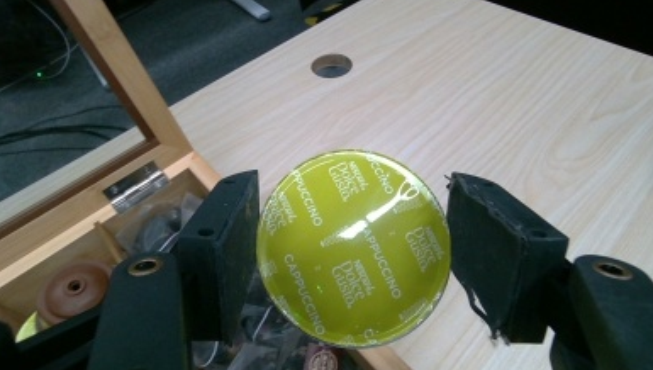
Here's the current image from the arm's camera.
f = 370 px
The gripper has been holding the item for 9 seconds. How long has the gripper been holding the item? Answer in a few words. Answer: 9 seconds
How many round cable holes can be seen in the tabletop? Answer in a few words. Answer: One hole
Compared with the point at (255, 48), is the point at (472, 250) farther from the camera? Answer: No
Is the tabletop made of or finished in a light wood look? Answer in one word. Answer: Yes
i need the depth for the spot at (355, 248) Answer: 3.6 in
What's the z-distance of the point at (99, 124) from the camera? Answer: 56.3 in
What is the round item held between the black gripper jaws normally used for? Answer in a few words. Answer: Making a coffee drink
